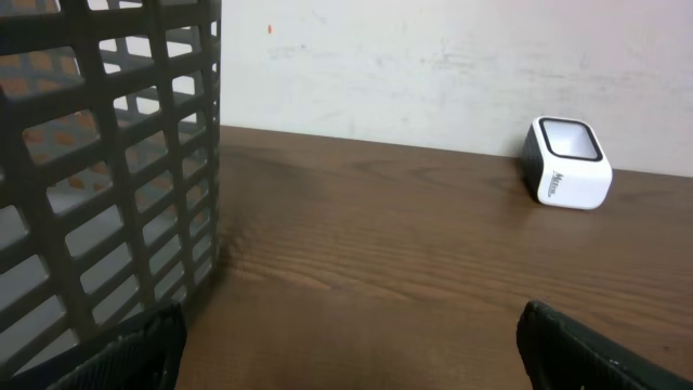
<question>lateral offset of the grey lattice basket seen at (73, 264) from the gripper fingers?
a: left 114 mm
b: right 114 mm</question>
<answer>a: left 114 mm</answer>
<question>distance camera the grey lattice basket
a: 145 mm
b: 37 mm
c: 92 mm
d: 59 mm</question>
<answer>a: 145 mm</answer>
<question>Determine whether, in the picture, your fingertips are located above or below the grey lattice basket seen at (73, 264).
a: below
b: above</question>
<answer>a: below</answer>
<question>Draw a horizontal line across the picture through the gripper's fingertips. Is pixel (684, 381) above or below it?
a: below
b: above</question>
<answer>a: below</answer>
